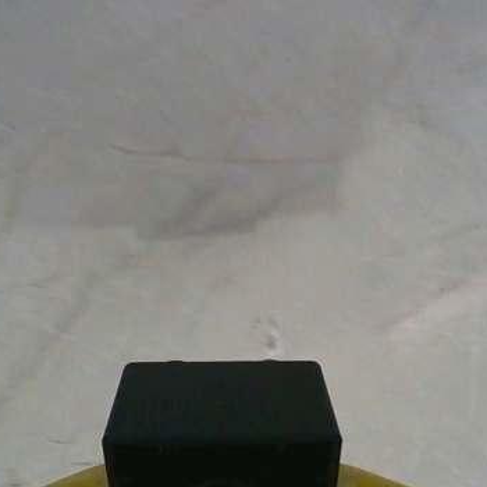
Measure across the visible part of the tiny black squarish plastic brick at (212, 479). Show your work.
True size ~ 3.2 cm
Endpoints: (111, 481), (337, 478)
Apparent size = sqrt((337 - 111)**2 + (481 - 478)**2) = 226 px
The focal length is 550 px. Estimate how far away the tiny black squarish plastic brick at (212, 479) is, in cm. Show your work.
Depth = focal length * true size / apparent size = 550 * 3.2 / 226 = 7.8 cm
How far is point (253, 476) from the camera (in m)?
0.077
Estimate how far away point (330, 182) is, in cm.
14.7
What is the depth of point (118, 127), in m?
0.140
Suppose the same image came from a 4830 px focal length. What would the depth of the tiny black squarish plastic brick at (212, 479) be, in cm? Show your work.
Depth = focal length * true size / apparent size = 4830 * 3.2 / 226 = 68.4 cm
